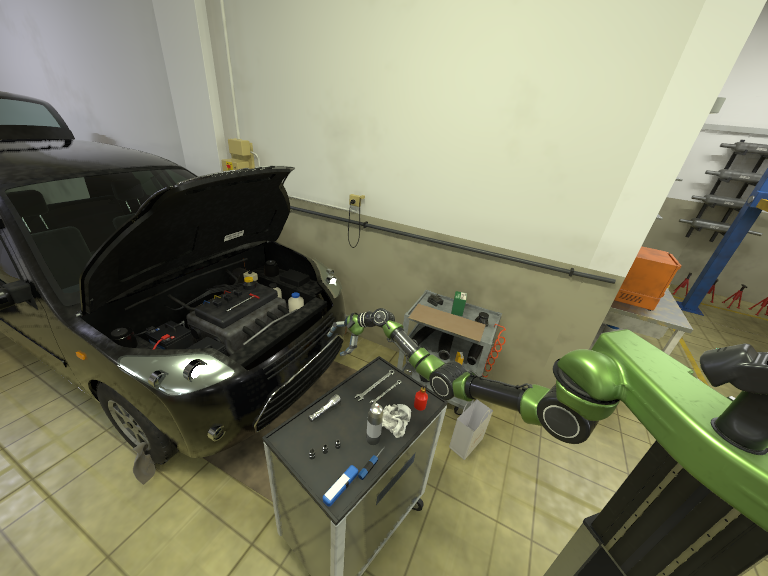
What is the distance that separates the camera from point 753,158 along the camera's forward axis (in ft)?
14.414

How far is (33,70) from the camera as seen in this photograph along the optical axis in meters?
4.223

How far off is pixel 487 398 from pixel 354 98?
7.783 ft

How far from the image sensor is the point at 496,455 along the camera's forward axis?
2.364 meters

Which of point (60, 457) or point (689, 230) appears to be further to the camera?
point (689, 230)

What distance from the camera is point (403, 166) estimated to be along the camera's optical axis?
247.1 centimetres

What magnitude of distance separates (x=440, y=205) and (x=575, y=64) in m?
1.111

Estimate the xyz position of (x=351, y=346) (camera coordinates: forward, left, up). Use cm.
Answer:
(128.5, 13.0, -23.5)

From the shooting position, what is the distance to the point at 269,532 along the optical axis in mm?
1826

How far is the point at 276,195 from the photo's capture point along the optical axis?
93.37 inches

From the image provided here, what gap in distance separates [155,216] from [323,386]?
1.802m

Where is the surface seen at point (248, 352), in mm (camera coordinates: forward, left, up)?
(2040, 863, -411)

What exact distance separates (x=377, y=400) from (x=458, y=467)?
1146 mm

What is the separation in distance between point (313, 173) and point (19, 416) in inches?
112.26

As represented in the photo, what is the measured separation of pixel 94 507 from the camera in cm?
186.0

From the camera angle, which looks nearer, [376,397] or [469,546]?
[376,397]

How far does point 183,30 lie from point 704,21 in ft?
11.871

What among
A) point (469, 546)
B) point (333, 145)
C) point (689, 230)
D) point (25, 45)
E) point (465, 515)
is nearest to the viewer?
point (469, 546)

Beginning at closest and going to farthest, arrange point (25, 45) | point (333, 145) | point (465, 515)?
1. point (465, 515)
2. point (333, 145)
3. point (25, 45)

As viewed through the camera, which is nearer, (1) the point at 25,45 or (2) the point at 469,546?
(2) the point at 469,546

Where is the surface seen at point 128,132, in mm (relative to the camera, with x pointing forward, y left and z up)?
(3839, 3062, 1864)

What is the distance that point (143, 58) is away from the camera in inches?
127.91

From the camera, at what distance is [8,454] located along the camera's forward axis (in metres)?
2.076
